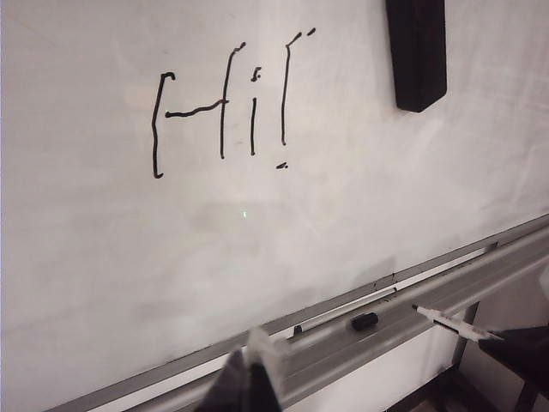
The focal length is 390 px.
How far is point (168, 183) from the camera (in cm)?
29.9
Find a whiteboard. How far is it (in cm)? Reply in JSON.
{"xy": [134, 269], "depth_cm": 31.0}
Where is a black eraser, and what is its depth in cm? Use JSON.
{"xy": [416, 21], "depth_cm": 35.0}
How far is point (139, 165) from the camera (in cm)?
28.0
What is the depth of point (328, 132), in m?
0.38
